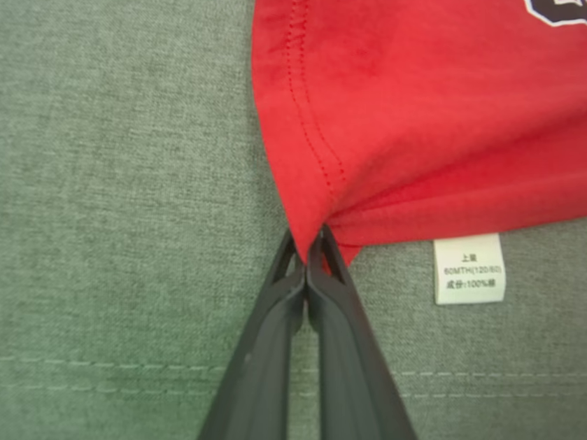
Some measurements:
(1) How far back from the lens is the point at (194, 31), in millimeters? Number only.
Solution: 117
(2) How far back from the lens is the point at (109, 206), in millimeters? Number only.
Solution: 96
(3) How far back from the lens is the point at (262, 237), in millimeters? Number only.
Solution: 101
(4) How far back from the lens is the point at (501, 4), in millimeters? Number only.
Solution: 138
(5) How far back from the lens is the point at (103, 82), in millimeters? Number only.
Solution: 105
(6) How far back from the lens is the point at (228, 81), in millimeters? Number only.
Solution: 112
